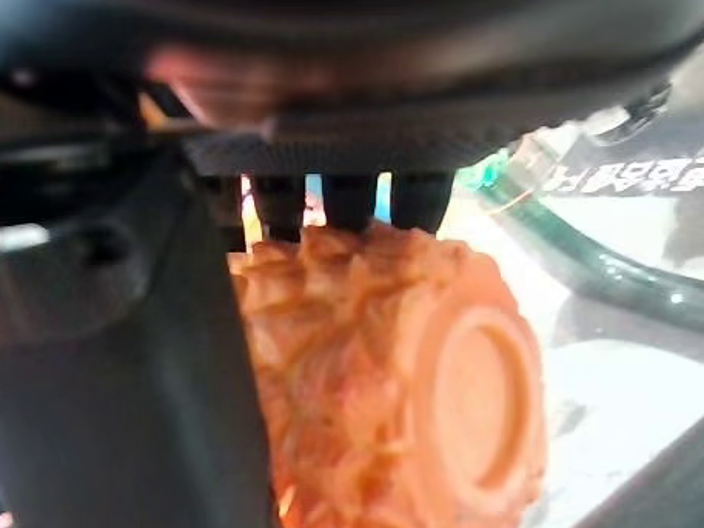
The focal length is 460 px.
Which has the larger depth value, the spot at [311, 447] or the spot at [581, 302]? spot at [581, 302]
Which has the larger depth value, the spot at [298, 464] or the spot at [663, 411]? spot at [663, 411]
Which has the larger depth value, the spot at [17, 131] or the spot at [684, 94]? spot at [684, 94]
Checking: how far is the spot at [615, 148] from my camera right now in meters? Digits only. 0.40
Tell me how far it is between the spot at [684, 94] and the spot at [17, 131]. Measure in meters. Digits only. 0.43
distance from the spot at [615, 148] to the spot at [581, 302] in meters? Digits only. 0.14
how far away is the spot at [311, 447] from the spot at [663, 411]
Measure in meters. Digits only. 0.23
